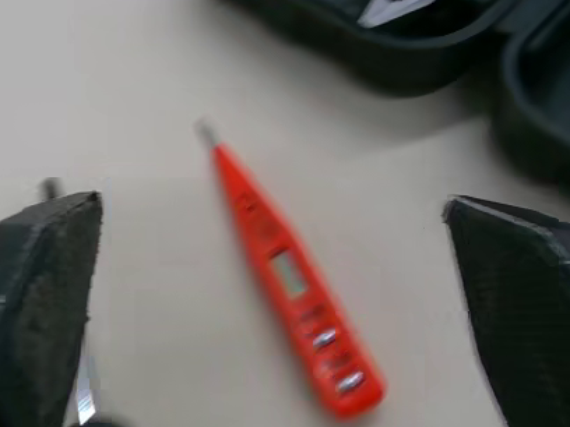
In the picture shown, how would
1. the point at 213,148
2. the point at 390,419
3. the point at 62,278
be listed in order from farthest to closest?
the point at 213,148 → the point at 390,419 → the point at 62,278

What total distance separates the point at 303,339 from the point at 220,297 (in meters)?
0.03

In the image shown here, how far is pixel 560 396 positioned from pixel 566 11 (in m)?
0.19

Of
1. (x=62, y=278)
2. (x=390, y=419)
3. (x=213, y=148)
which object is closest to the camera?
(x=62, y=278)

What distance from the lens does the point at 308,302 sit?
0.18 meters

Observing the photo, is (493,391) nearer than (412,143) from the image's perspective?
Yes

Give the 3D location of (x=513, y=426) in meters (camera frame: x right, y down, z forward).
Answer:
(0.032, 0.030, 0.078)

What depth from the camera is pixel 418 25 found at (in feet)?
0.76

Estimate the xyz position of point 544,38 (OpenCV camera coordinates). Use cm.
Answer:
(9.5, -6.5, 21.2)

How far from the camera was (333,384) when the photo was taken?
0.17 meters

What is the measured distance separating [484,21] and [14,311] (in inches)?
8.19

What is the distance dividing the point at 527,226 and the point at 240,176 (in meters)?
0.14

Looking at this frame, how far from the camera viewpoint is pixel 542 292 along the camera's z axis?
0.234 feet

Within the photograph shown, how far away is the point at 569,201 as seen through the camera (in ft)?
0.62

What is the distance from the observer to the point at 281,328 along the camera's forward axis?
18.2 cm

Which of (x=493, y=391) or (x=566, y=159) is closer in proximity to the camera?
(x=493, y=391)

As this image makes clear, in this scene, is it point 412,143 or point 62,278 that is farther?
point 412,143

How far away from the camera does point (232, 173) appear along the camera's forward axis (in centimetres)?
21.4

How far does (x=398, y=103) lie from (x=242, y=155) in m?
0.07

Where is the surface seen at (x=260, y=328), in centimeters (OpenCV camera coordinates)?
(-0.8, 3.9, 18.3)

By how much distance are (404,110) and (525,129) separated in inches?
1.88

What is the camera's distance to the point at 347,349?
17.2cm

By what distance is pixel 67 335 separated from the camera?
0.07 m
